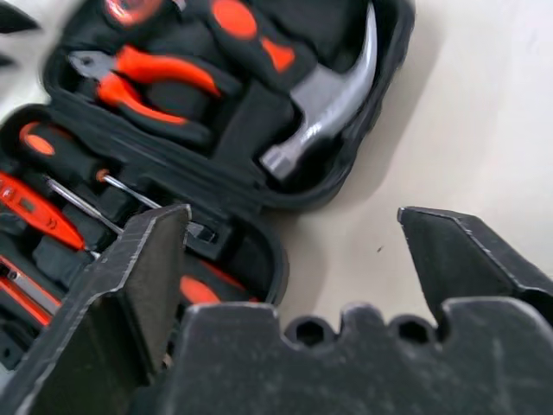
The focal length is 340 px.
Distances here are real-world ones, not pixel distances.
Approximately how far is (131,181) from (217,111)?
0.069m

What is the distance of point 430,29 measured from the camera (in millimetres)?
201

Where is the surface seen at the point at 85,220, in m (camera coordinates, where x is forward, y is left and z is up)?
(0.219, 0.121, -0.009)

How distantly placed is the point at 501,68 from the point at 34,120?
1.008ft

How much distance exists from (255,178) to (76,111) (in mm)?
151

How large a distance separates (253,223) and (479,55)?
6.26 inches

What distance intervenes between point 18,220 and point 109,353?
215 millimetres

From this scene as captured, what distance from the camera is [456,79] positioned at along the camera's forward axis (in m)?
0.191

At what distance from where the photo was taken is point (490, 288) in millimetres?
64

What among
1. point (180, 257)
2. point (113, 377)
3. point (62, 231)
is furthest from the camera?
point (62, 231)

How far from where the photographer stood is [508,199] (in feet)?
0.555

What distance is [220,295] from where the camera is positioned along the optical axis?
6.70 inches

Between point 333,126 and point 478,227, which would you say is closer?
point 478,227

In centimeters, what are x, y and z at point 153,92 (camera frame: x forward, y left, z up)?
(22.4, 7.9, 7.6)

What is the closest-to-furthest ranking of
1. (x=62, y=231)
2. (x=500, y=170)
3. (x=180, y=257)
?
(x=180, y=257), (x=500, y=170), (x=62, y=231)

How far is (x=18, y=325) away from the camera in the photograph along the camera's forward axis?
205mm

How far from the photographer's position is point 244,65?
208 mm

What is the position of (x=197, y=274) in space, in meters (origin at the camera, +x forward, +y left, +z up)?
(0.178, 0.039, -0.035)

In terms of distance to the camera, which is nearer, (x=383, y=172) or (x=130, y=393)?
(x=130, y=393)

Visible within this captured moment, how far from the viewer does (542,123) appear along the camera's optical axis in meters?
0.174

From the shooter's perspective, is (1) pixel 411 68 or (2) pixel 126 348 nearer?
(2) pixel 126 348

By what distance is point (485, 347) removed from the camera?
0.046 m

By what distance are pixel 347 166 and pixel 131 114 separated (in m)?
0.143
